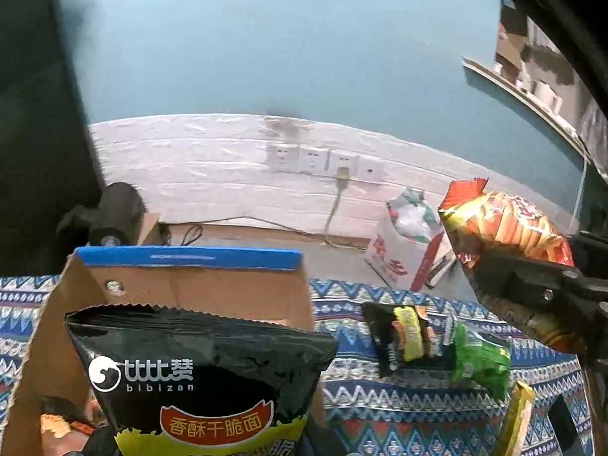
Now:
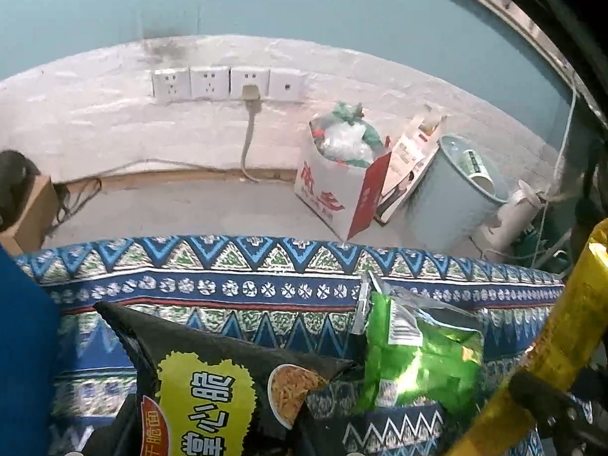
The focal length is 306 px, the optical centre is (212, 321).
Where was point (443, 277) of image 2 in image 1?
[486, 318]
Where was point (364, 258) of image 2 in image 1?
[446, 304]
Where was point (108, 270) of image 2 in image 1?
[321, 297]
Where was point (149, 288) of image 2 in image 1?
[349, 310]
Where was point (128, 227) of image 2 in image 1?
hidden
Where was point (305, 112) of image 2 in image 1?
[379, 192]
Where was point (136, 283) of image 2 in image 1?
[342, 307]
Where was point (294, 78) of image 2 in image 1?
[376, 164]
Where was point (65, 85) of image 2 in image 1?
[193, 137]
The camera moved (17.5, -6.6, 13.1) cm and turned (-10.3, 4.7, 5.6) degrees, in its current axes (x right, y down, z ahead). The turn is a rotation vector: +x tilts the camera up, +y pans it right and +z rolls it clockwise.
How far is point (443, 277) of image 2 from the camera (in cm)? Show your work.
Same point in image 1: (486, 318)
Lens distortion: too large to triangulate
Depth by eye ≈ 21.8 cm
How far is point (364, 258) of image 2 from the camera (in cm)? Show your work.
Same point in image 1: (446, 304)
Lens distortion: too large to triangulate
Depth by eye ≈ 22.0 cm
